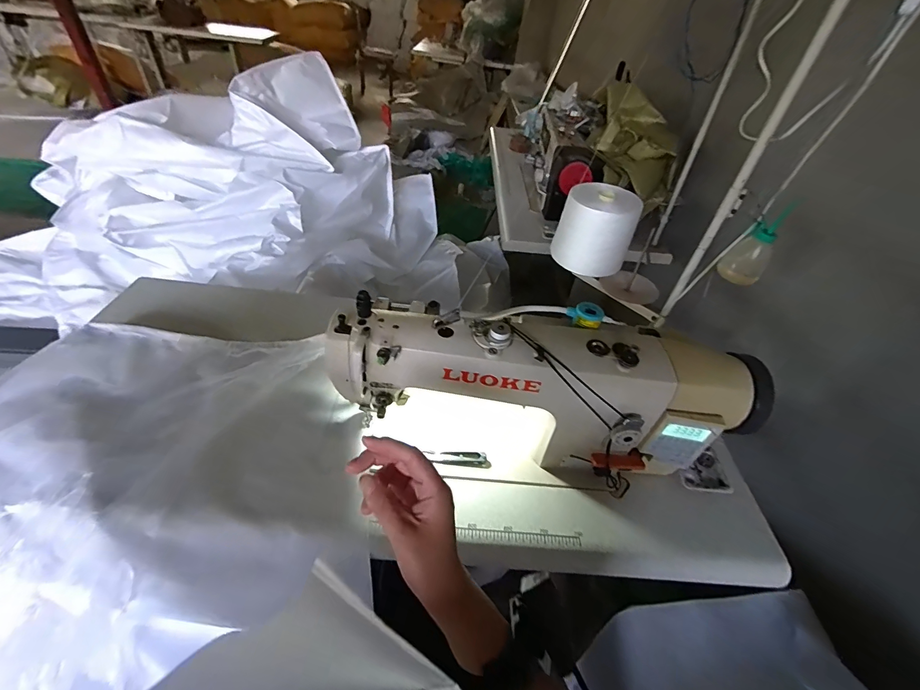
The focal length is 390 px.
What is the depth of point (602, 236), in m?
0.794
